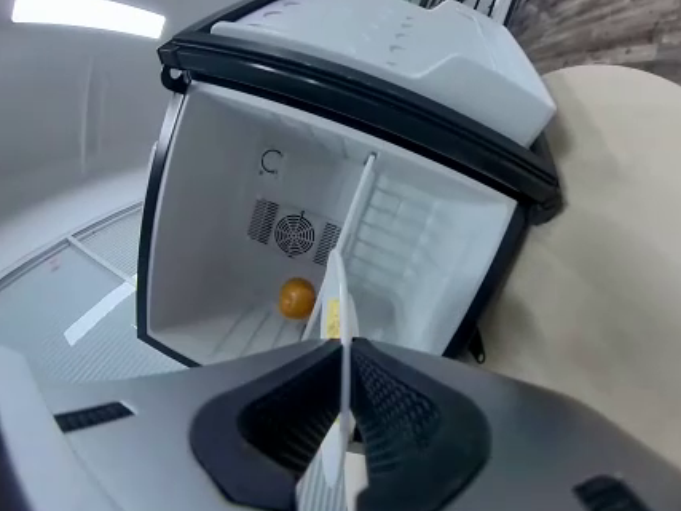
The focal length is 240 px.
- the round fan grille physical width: 8.3 cm
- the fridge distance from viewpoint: 23.5 cm
